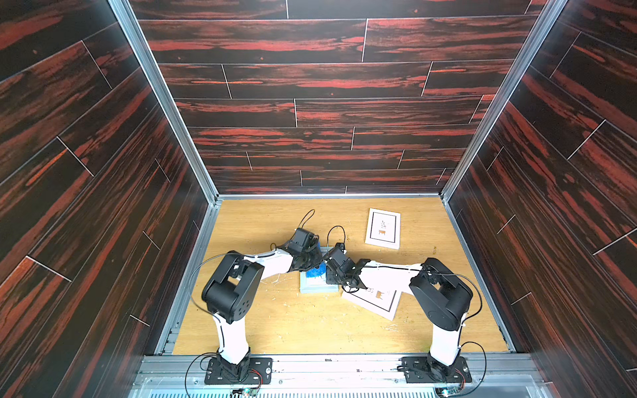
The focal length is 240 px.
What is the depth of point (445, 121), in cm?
94.6
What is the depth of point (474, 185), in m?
1.039
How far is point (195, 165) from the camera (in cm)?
107.6
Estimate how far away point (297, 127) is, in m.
0.956
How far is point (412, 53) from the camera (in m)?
0.763
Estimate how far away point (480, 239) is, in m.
1.004
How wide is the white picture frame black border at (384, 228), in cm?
15.4
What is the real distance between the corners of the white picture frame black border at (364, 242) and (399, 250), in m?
0.149
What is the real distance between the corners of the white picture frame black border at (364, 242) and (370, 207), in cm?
19.4
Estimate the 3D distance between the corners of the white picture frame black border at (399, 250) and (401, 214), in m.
0.191
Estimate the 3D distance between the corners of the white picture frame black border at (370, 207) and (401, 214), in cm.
14.5
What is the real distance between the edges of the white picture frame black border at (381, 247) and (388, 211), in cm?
18.3
